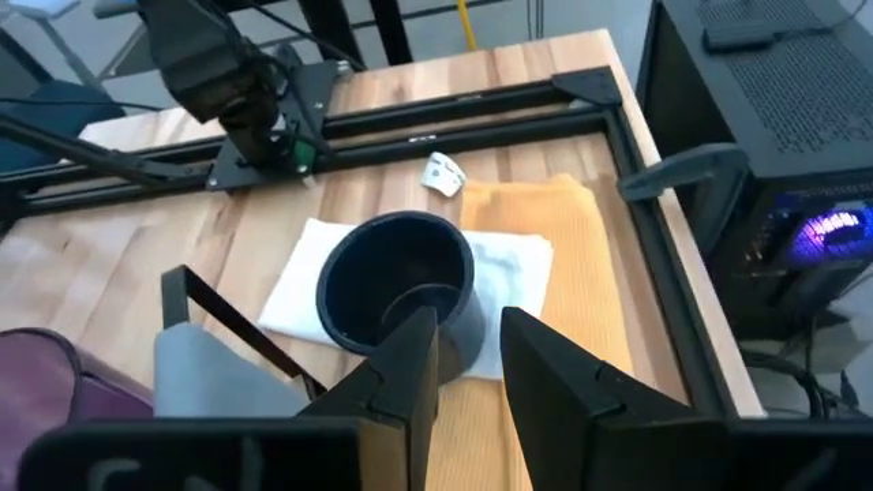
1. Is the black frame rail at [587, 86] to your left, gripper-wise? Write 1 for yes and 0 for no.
0
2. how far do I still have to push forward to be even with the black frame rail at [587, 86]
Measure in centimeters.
around 39.3 centimeters
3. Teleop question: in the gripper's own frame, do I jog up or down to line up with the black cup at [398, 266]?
down
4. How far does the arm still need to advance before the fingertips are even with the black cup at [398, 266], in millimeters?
around 214 millimeters
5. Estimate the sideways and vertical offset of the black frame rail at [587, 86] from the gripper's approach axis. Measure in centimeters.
14.9 centimeters right and 5.2 centimeters up
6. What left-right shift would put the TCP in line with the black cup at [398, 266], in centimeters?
3.6 centimeters left
